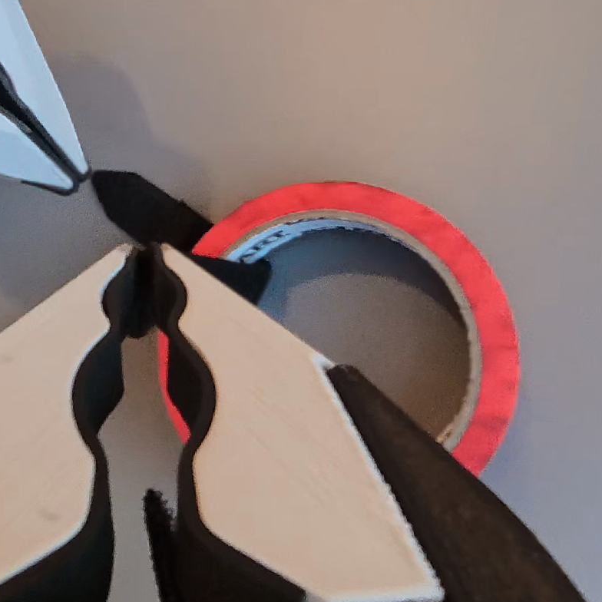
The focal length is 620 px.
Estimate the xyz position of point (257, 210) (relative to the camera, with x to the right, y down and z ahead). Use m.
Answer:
(-0.015, -0.026, 0.186)

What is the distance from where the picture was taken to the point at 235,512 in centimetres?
7.3

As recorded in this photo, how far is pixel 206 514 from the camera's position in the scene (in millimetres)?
72

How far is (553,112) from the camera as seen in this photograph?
0.19 metres

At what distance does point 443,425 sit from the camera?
19.4cm

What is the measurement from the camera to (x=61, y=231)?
9.12 inches

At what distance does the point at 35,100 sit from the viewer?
0.513 ft

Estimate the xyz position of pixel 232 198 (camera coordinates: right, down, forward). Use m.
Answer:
(-0.026, -0.035, 0.215)

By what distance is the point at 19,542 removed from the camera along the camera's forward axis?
0.06 m

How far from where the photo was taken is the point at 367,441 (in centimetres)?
8.7

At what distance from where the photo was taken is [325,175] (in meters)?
0.21
